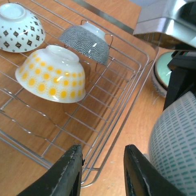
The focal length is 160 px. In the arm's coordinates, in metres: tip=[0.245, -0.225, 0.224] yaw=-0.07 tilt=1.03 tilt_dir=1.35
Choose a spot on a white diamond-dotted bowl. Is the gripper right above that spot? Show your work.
White diamond-dotted bowl: at (14, 27)
Going straight down, the gripper lands at: (73, 180)
Offset right in the picture ≈ -0.152 m
Offset up in the picture ≈ 0.258 m
Picture right, in the arm's axes = (cos(yaw), sin(yaw)) = (cos(-0.07), sin(-0.07)) = (0.998, -0.070)
Picture up, in the arm's axes = (-sin(yaw), cos(yaw)) = (0.070, 0.998)
Move = offset right * picture right + offset up * picture up = -0.152 * (0.998, -0.070) + 0.258 * (0.070, 0.998) = (-0.134, 0.268) m
New position = tip + move = (0.245, -0.225) + (-0.134, 0.268) = (0.111, 0.043) m
Length of the move = sqrt((-0.134)^2 + 0.268^2) = 0.300 m
Lined up (within 0.02 m)? 0.300 >= 0.02, so no
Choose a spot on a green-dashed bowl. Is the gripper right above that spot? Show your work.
Green-dashed bowl: at (189, 151)
Going straight down, the gripper lands at: (73, 180)
Offset right in the picture ≈ 0.035 m
Offset up in the picture ≈ -0.004 m
Picture right, in the arm's axes = (cos(yaw), sin(yaw)) = (cos(-0.07), sin(-0.07)) = (0.998, -0.070)
Picture up, in the arm's axes = (-sin(yaw), cos(yaw)) = (0.070, 0.998)
Move = offset right * picture right + offset up * picture up = 0.035 * (0.998, -0.070) + (-0.004) * (0.070, 0.998) = (0.035, -0.006) m
New position = tip + move = (0.245, -0.225) + (0.035, -0.006) = (0.280, -0.231) m
Length of the move = sqrt(0.035^2 + (-0.006)^2) = 0.036 m
Lined up (within 0.02 m)? 0.036 >= 0.02, so no
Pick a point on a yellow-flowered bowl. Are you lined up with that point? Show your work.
Yellow-flowered bowl: at (52, 75)
Going straight down, the gripper lands at: (73, 180)
Offset right in the picture ≈ -0.054 m
Offset up in the picture ≈ 0.124 m
Picture right, in the arm's axes = (cos(yaw), sin(yaw)) = (cos(-0.07), sin(-0.07)) = (0.998, -0.070)
Picture up, in the arm's axes = (-sin(yaw), cos(yaw)) = (0.070, 0.998)
Move = offset right * picture right + offset up * picture up = -0.054 * (0.998, -0.070) + 0.124 * (0.070, 0.998) = (-0.045, 0.128) m
New position = tip + move = (0.245, -0.225) + (-0.045, 0.128) = (0.200, -0.097) m
Length of the move = sqrt((-0.045)^2 + 0.128^2) = 0.136 m
Lined up (within 0.02 m)? 0.136 >= 0.02, so no
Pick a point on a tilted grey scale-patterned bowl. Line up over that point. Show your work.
Tilted grey scale-patterned bowl: at (88, 41)
Going straight down, the gripper lands at: (73, 180)
Offset right in the picture ≈ -0.006 m (measured in the arm's xy plane; from this camera angle, the point appears right of the landing spot)
Offset up in the picture ≈ 0.215 m
Picture right, in the arm's axes = (cos(yaw), sin(yaw)) = (cos(-0.07), sin(-0.07)) = (0.998, -0.070)
Picture up, in the arm's axes = (-sin(yaw), cos(yaw)) = (0.070, 0.998)
Move = offset right * picture right + offset up * picture up = -0.006 * (0.998, -0.070) + 0.215 * (0.070, 0.998) = (0.009, 0.215) m
New position = tip + move = (0.245, -0.225) + (0.009, 0.215) = (0.254, -0.010) m
Length of the move = sqrt(0.009^2 + 0.215^2) = 0.215 m
Lined up before the move (within 0.02 m)? 0.215 >= 0.02, so no
